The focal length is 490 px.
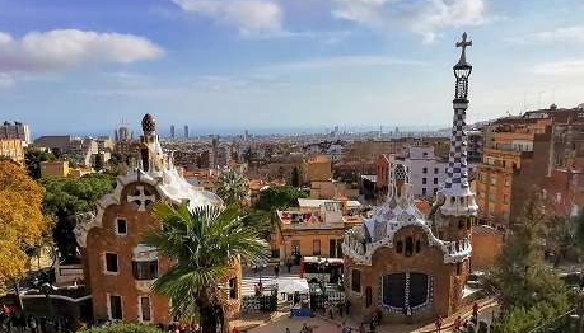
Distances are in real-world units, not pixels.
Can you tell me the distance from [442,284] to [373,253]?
4.56 m

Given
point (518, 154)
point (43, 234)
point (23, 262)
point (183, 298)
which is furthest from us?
point (518, 154)

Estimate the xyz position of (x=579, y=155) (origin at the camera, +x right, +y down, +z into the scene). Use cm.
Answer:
(3183, -112, 5668)

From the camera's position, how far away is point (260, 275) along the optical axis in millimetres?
39962

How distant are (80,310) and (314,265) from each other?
1817cm

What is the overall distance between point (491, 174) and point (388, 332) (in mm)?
37757

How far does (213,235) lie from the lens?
13.4 metres

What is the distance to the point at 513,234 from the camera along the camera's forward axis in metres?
26.5

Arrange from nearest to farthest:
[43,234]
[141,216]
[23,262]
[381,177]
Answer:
[23,262]
[141,216]
[43,234]
[381,177]

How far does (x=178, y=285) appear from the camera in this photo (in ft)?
41.4

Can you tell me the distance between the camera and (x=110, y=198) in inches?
1114

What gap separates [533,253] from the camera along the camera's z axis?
2565 cm

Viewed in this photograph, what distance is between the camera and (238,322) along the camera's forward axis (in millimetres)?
30206

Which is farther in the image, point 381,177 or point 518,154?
point 381,177

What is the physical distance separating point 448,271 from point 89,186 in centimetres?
3321

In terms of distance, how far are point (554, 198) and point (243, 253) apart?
4800 cm

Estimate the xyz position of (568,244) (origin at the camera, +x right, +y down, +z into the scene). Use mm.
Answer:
(23017, 6592, 42360)

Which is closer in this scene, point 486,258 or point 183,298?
point 183,298

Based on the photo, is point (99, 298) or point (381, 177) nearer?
point (99, 298)

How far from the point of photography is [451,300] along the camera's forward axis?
30.2m

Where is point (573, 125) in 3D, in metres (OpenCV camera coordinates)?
(37.80, -5.48, 68.95)

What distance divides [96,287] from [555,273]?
26274mm

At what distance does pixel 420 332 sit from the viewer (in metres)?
28.5
